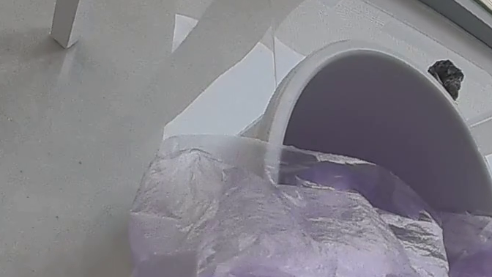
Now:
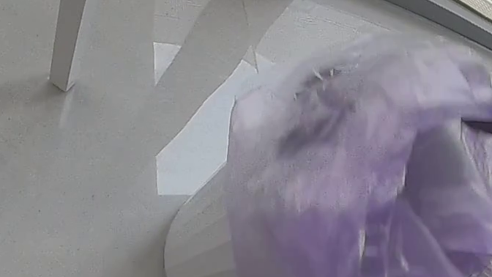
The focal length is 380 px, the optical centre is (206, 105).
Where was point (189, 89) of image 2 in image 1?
[200, 63]
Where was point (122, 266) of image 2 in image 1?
[104, 240]
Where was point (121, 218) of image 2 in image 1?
[109, 189]
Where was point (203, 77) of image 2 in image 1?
[216, 53]
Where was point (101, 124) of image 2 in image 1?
[102, 88]
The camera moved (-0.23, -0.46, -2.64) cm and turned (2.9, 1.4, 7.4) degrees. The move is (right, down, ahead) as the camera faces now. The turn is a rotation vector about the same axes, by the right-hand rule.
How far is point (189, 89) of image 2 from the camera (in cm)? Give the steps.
Match in image 1: (200, 63)
Lens distortion: small
With the camera's turn undone = (200, 63) rotated by (-2.9, -1.4, -7.4) degrees = (187, 84)
Parallax in y = 84 - 89 = -5 px, too small to triangulate
Estimated depth ≈ 49.7 cm
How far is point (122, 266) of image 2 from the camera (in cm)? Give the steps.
Match in image 1: (104, 240)
Lens distortion: too large to triangulate
Estimated depth ≈ 35.2 cm
